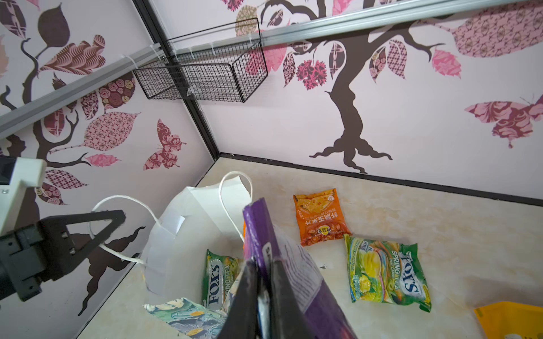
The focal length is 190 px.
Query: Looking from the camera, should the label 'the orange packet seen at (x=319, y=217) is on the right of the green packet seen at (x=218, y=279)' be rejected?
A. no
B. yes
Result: A
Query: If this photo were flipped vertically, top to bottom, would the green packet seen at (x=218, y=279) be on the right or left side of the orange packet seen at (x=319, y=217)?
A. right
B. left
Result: B
